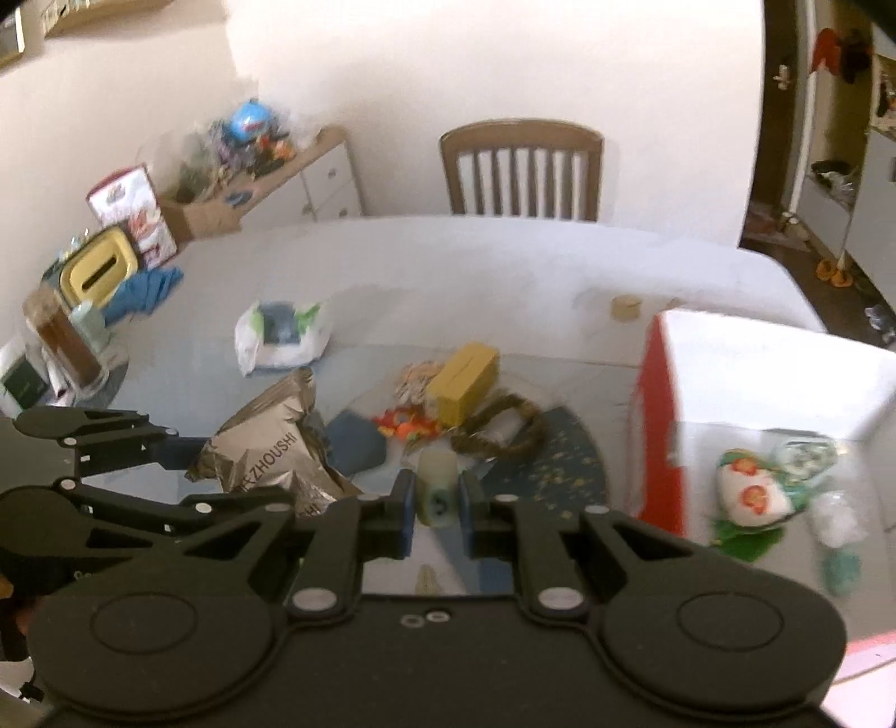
The blue cloth at (144, 289) appears at a camera distance of 58.6 cm.
A grasp on the yellow box requires a jaw opening of about 4.2 cm.
The yellow box appears at a camera distance of 33.2 cm.
